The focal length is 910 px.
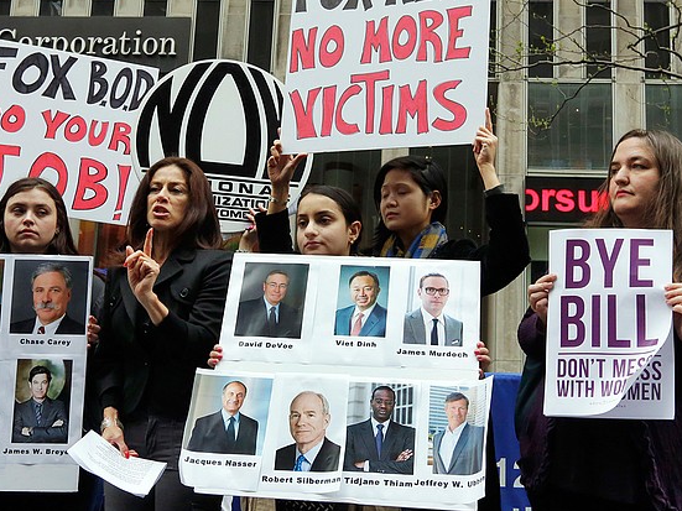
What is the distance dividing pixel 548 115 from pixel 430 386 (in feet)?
61.9

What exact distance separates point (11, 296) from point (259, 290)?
892 mm

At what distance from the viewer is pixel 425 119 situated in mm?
3564

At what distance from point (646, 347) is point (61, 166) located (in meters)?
3.81

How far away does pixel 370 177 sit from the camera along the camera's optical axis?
2068 cm

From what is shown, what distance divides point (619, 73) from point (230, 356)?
63.6ft

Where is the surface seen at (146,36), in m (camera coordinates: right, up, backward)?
(-4.60, 5.19, -21.42)

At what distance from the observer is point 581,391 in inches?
102

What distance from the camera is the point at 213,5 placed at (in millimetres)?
21647

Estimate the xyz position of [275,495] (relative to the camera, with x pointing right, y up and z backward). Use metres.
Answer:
(-0.19, -0.70, -2.69)

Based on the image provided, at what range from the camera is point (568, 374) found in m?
2.64

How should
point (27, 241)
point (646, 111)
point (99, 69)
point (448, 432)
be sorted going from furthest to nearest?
point (646, 111), point (99, 69), point (27, 241), point (448, 432)

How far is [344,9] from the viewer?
3.87m

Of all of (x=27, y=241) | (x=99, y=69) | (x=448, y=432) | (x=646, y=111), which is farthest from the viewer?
(x=646, y=111)

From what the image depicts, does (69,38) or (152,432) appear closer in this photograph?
(152,432)

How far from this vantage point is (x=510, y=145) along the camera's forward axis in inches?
822

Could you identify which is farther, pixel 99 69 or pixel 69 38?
pixel 69 38

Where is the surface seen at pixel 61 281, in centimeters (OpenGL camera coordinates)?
(-98, -9, -318)

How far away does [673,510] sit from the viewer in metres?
2.54

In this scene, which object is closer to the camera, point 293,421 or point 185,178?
point 293,421

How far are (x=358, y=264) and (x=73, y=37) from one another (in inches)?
794

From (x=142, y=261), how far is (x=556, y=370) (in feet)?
4.47

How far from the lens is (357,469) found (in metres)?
2.72
